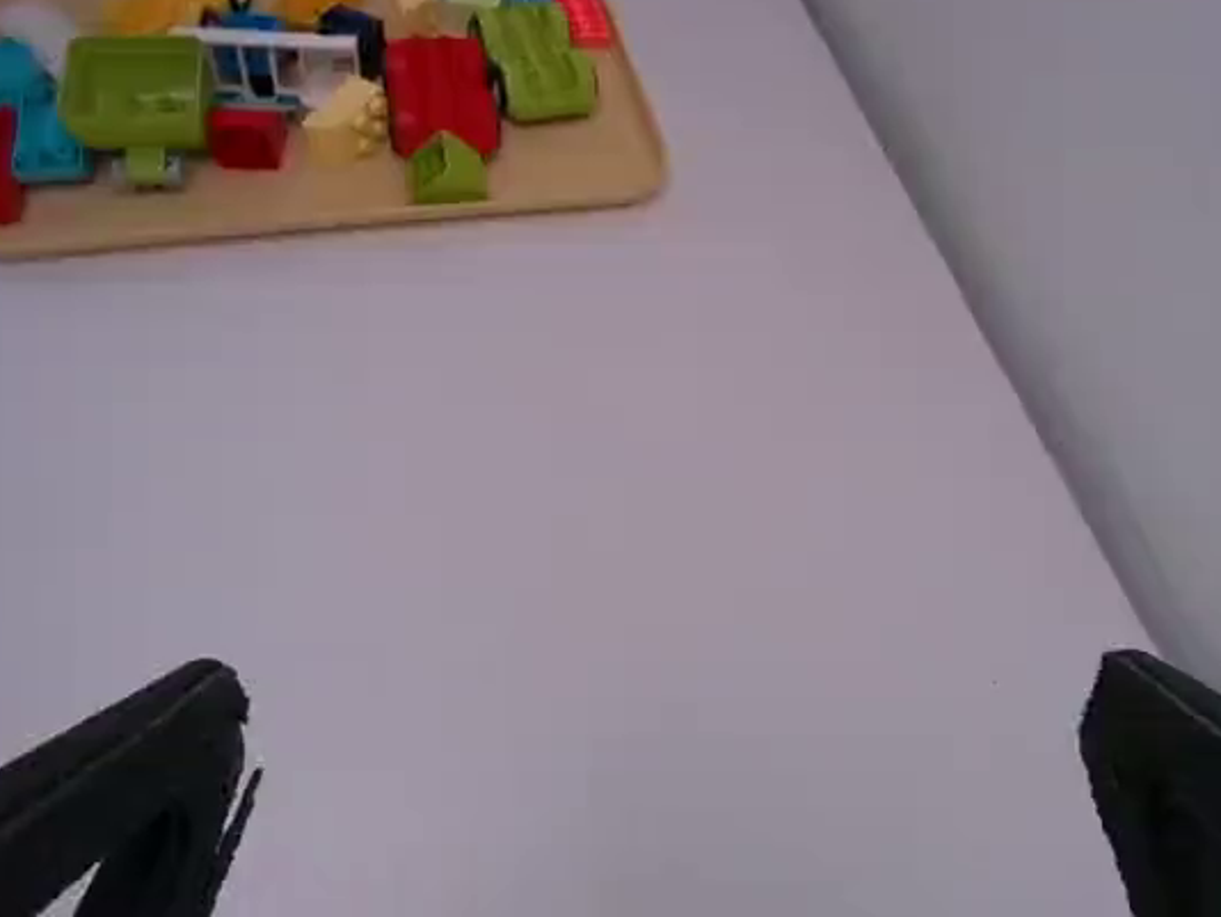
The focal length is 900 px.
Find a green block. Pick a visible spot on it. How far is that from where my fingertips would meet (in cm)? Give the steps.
Where the fingertips would meet: pixel (670, 707), depth: about 9.5 cm
Green block: pixel (444, 168), depth: about 48.1 cm
Ahead = object depth - fingertip depth = 48.1 - 9.5 = 38.6 cm
Right of the fingertips: about -11.8 cm
Down from the fingertips: about -14.8 cm
Distance = sqrt(ahead^2 + right^2 + down^2) = sqrt(38.6^2 + (-11.8)^2 + (-14.8)^2) = 43.0 cm
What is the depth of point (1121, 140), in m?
0.43
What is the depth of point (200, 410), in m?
0.41
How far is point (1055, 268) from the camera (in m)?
0.49
